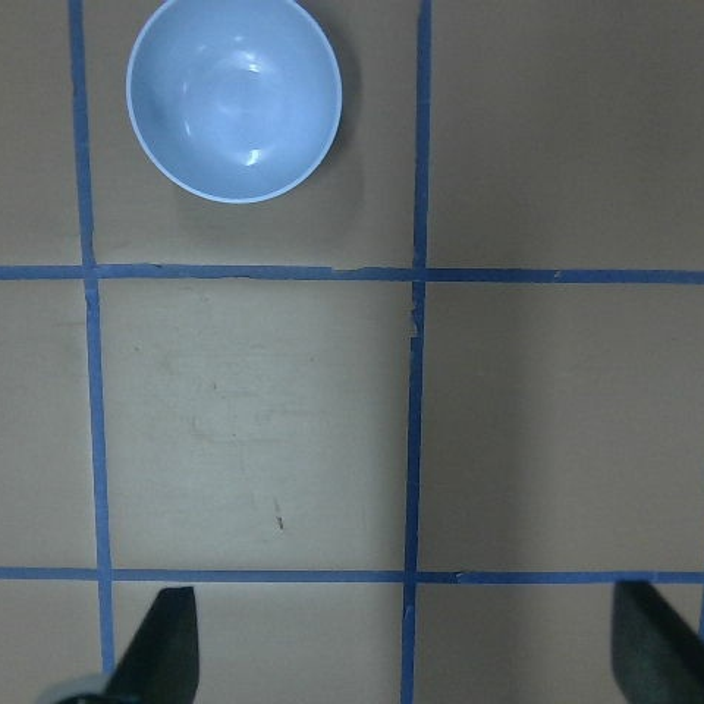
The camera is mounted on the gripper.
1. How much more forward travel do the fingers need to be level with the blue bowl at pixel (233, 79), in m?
0.332 meters
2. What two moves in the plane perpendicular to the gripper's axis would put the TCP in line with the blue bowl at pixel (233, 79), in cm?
left: 9.3 centimeters / up: 21.0 centimeters
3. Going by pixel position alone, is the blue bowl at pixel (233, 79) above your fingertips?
yes
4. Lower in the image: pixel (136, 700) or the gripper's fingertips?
pixel (136, 700)
